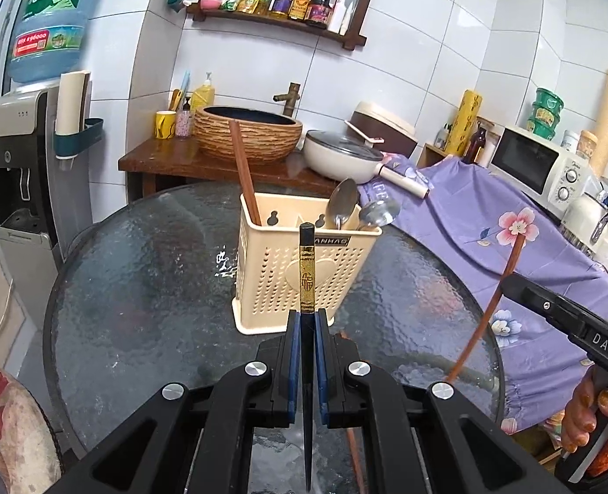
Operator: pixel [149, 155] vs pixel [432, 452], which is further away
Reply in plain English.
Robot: Pixel [149, 155] is the farther one.
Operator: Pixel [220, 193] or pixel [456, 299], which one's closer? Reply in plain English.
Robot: It looks like pixel [456, 299] is nearer.
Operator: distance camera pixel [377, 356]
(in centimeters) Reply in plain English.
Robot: About 33.4 cm.
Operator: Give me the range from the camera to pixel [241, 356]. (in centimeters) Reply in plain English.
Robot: I'd estimate 28.8 cm.
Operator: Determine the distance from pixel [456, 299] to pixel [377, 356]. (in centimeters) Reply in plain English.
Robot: approx 27.2 cm
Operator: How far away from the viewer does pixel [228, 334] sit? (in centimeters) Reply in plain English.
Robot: Estimated at 30.8 cm.
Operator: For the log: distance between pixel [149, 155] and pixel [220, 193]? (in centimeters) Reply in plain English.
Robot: My estimate is 36.1 cm.
